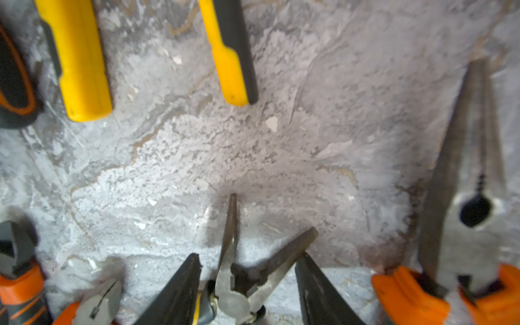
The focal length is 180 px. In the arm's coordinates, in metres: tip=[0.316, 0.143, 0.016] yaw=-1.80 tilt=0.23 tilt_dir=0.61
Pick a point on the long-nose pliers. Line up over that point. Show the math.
Long-nose pliers: pixel (233, 298)
Spot straight below the gripper: (253, 254)
Offset right in the picture ≈ -0.008 m
Offset up in the picture ≈ -0.018 m
Picture right, in the arm's axes = (cos(yaw), sin(yaw)) = (cos(-1.80), sin(-1.80)) = (-0.227, -0.974)
Picture up, in the arm's axes = (-sin(yaw), cos(yaw)) = (0.974, -0.227)
Move = offset right × picture right + offset up × picture up = -0.008 × (-0.227, -0.974) + (-0.018) × (0.974, -0.227) = (-0.016, 0.012) m
Target = tip + move = (0.316, 0.143) + (-0.016, 0.012) = (0.300, 0.155) m
Length of the move = √((-0.016)² + 0.012²) = 0.02000 m
Lined up already (within 0.02 m)? 0.02000 ≥ 0.02, so no
